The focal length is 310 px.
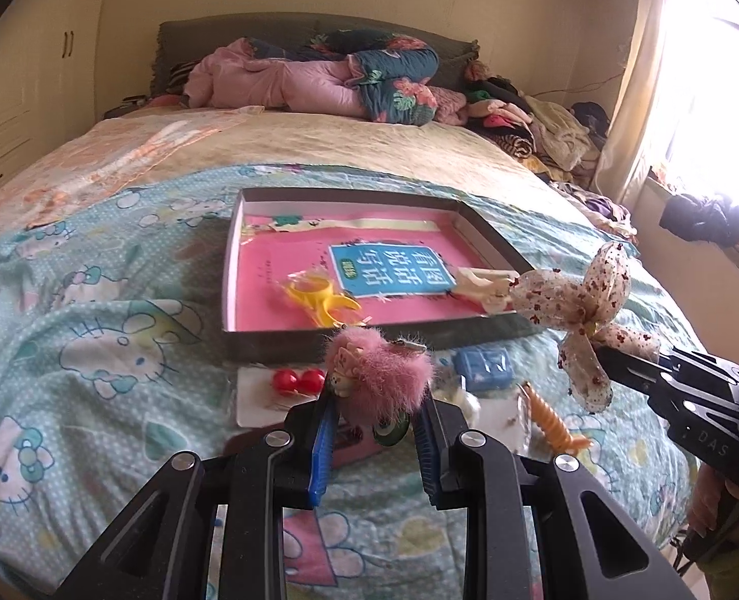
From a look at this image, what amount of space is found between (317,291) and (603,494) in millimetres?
227

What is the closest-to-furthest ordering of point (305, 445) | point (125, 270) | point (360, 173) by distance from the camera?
1. point (305, 445)
2. point (125, 270)
3. point (360, 173)

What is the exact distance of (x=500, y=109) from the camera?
138.3cm

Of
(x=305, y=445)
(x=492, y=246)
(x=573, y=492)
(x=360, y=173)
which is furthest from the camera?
(x=360, y=173)

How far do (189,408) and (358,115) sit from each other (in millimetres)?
1224

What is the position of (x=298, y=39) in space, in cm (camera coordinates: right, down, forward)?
(-43.3, -156.7, 136.4)

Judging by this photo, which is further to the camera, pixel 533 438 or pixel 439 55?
pixel 439 55

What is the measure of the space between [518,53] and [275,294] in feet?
8.708

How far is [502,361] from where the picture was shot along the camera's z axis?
0.215 meters

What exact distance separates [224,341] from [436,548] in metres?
0.175

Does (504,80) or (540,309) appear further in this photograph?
(504,80)

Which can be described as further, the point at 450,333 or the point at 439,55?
the point at 439,55

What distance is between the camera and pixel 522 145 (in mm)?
1426

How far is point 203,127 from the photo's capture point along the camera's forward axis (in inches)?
28.98

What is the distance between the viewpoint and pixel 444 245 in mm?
379

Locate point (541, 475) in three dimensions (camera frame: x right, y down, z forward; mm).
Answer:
(46, 46, 65)

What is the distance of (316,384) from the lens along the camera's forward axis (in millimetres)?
184

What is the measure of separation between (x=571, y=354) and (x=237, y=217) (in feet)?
1.014

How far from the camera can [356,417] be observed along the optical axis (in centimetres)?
9.8

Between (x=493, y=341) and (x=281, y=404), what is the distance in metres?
0.186

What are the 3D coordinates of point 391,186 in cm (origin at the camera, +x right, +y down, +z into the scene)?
(3.8, -19.3, 51.0)

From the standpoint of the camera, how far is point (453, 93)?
1.510 m

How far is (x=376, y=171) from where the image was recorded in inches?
20.84
